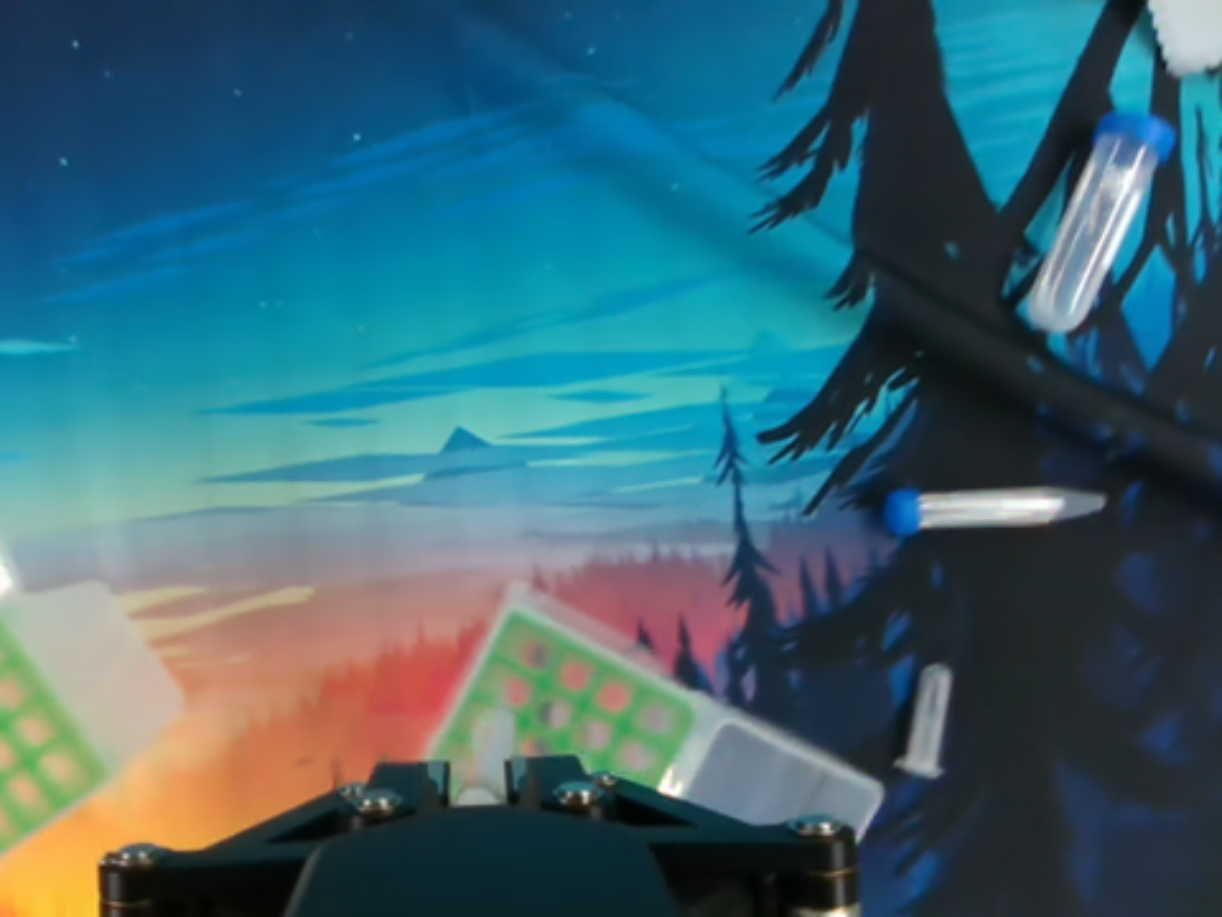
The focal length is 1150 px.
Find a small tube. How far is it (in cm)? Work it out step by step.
Position in the image: (1131, 149)
Edges: (1068, 208), (1123, 235)
Span in pixels = √((1123 − 1068)² + (235 − 208)²) = 61 px
Real span ≈ 2.8 cm
Distance from the camera = focal length × real span ÷ span in pixels = 1150 × 2.8 ÷ 61 = 52.8 cm
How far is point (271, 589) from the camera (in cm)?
58.7
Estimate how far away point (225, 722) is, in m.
0.589
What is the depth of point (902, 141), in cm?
57.4
